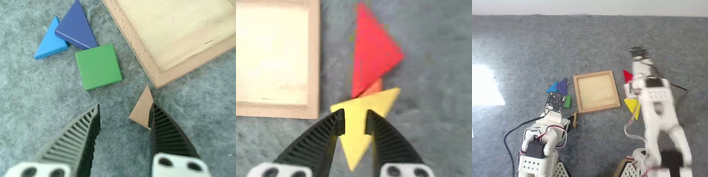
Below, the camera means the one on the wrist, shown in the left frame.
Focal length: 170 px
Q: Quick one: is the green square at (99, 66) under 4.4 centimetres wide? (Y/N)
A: Y
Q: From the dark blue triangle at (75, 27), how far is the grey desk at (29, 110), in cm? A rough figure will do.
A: 8 centimetres
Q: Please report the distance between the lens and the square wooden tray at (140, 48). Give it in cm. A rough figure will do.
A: 14 centimetres
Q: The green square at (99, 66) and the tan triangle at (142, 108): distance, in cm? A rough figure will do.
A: 5 centimetres
